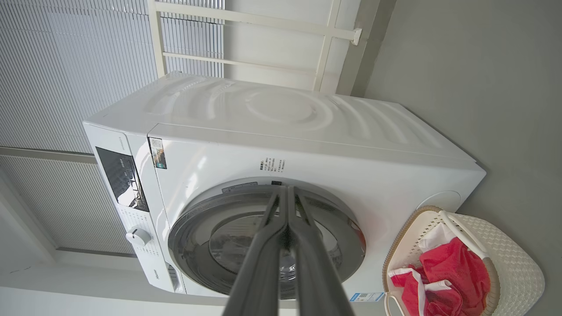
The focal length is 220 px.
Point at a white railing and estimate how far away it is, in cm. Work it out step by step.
Pixel: (326, 31)
Edge pixels: (153, 45), (330, 45)
Span in pixels = 330 − 153 = 177 px
True span ≈ 90.4 cm
Distance = focal length × true span / span in pixels = 220 × 90.4 / 177 = 112.4 cm
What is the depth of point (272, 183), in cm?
45.3
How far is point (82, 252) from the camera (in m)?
2.158
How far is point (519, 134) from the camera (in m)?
0.416
